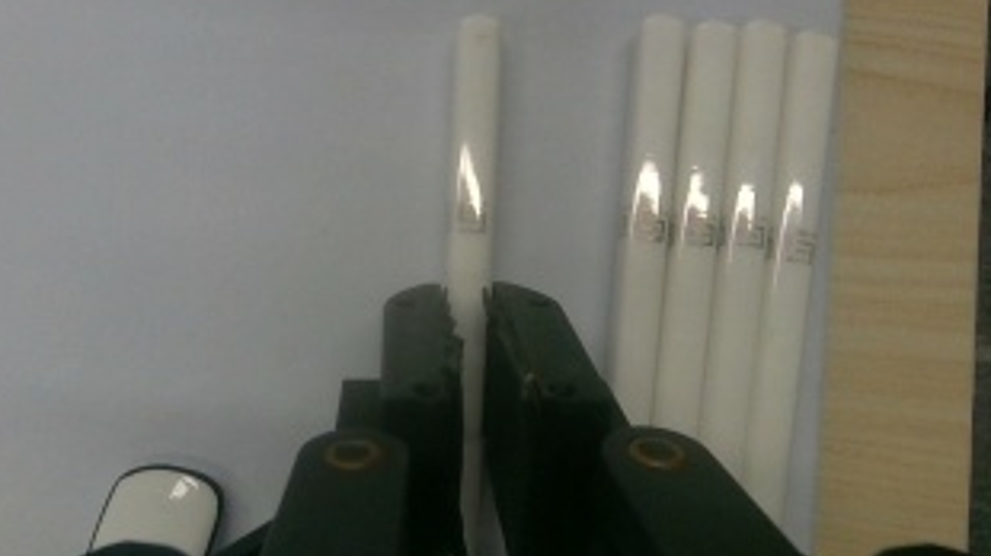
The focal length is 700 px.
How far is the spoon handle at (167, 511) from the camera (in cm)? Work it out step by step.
Real span ≈ 1.8 cm
Edge pixels: (108, 504), (219, 518)
Apparent span = √((219 − 108)² + (518 − 504)²) = 112 px
Distance from the camera = focal length × real span ÷ apparent span = 700 × 1.8 ÷ 112 = 11.2 cm
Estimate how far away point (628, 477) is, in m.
0.065
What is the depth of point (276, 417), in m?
0.114
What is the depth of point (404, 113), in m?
0.119
